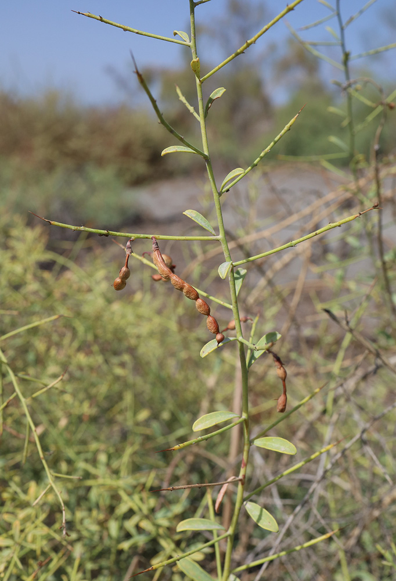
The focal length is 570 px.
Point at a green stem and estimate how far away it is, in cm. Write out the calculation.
Pixel: (121, 233)
Opposite edges: (30, 212), (218, 238)
Size in pixels = √((218 − 30)² + (238 − 212)²) = 190 px
True size ≈ 3.4 cm
Depth = focal length × true size ÷ size in pixels = 570 × 3.4 ÷ 190 = 10.2 cm
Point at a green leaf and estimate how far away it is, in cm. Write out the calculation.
Pixel: (198, 524)
Opposite edges: (177, 525), (222, 525)
Size in pixels = 222 − 177 = 45 px
True size ≈ 1.1 cm
Depth = focal length × true size ÷ size in pixels = 570 × 1.1 ÷ 45 = 13.9 cm
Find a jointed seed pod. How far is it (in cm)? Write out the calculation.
Pixel: (183, 287)
Opposite edges: (151, 236), (223, 339)
Size in pixels = √((223 − 151)² + (339 − 236)²) = 126 px
True size ≈ 2.4 cm
Depth = focal length × true size ÷ size in pixels = 570 × 2.4 ÷ 126 = 10.9 cm
